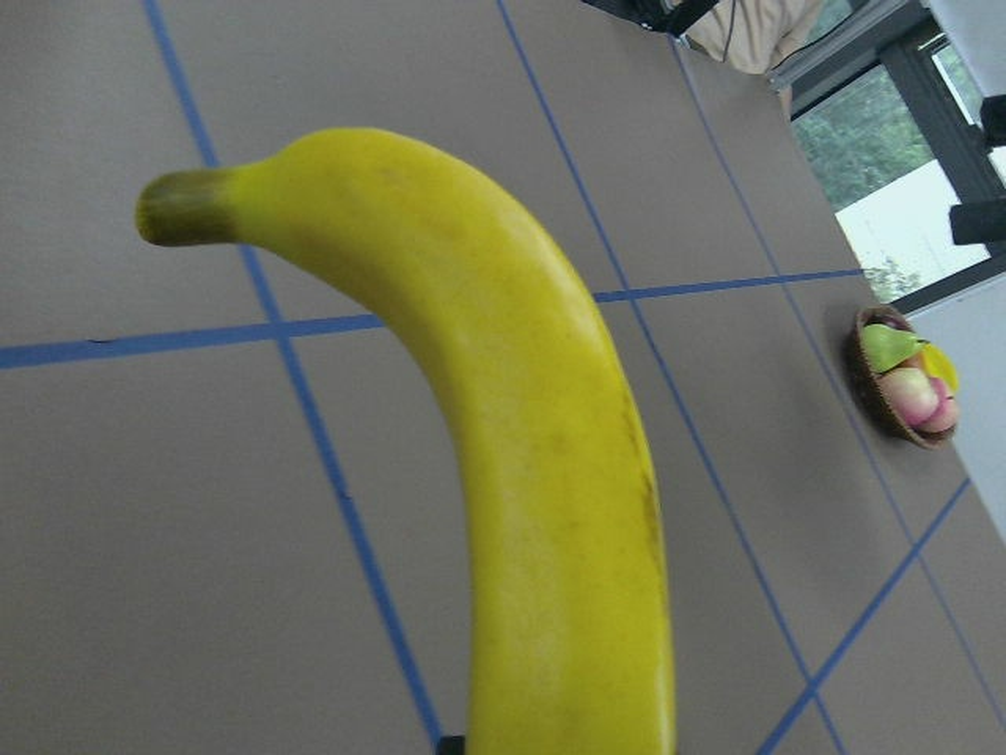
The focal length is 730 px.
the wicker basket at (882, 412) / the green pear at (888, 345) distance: 9.6 centimeters
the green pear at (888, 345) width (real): 7.3 centimeters
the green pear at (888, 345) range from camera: 102.6 centimeters
